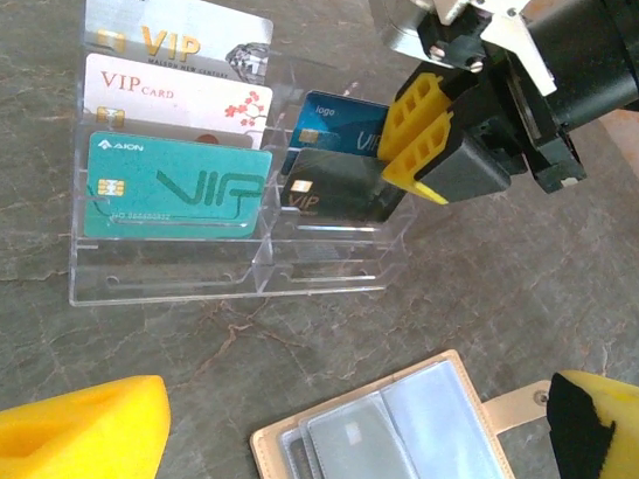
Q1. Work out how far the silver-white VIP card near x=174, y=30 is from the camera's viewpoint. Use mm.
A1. Approximately 219 mm

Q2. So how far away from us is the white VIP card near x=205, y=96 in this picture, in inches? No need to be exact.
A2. Approximately 9 in

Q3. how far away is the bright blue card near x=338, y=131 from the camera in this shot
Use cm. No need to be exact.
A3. Approximately 27 cm

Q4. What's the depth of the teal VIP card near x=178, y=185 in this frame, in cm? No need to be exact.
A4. Approximately 23 cm

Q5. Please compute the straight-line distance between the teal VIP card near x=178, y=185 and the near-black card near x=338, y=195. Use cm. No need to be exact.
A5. Approximately 10 cm

